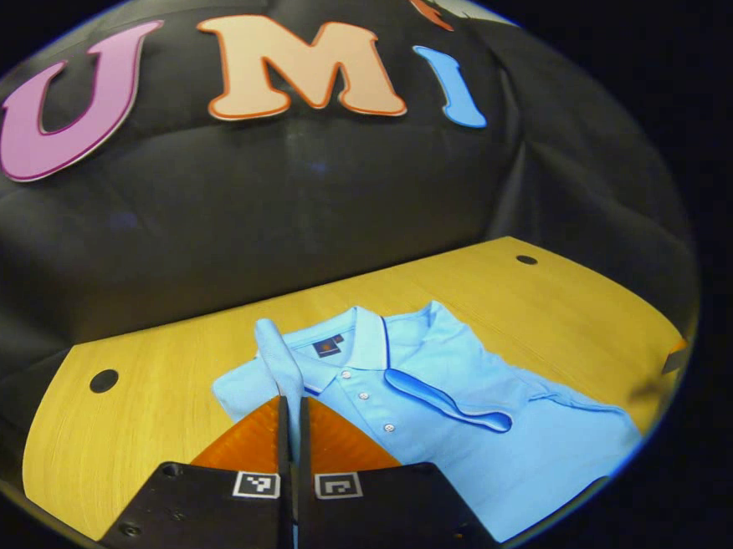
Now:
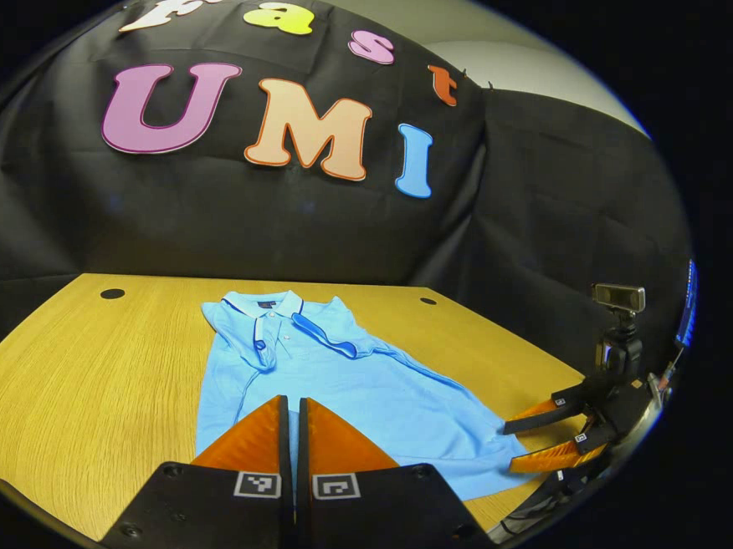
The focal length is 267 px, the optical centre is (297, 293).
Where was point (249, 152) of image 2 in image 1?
[219, 107]
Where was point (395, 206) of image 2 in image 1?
[455, 142]
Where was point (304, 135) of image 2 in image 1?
[298, 68]
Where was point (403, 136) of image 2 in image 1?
[425, 58]
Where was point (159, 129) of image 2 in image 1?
[66, 129]
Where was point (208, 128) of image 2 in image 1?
[136, 98]
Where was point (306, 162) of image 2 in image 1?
[317, 101]
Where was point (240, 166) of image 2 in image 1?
[212, 133]
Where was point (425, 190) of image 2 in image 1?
[479, 118]
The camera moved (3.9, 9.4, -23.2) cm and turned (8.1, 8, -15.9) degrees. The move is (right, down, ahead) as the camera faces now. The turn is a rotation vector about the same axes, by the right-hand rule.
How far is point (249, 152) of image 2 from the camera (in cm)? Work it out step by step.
In image 1: (219, 107)
Lens distortion: too large to triangulate
Depth ≈ 52.8 cm
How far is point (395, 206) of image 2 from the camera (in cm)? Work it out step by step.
In image 1: (455, 142)
Lens distortion: too large to triangulate
Depth ≈ 69.1 cm
